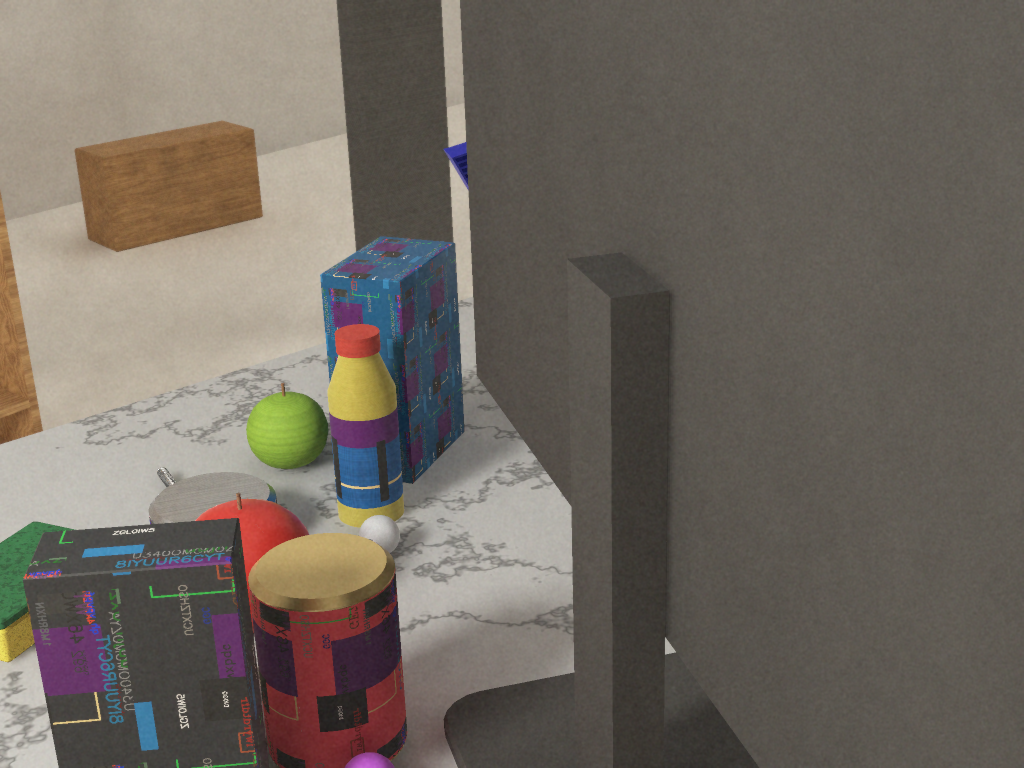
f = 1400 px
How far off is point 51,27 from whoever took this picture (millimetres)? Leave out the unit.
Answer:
3947
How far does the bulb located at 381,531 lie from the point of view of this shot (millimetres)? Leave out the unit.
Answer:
922
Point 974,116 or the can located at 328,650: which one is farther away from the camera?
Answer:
can located at 328,650
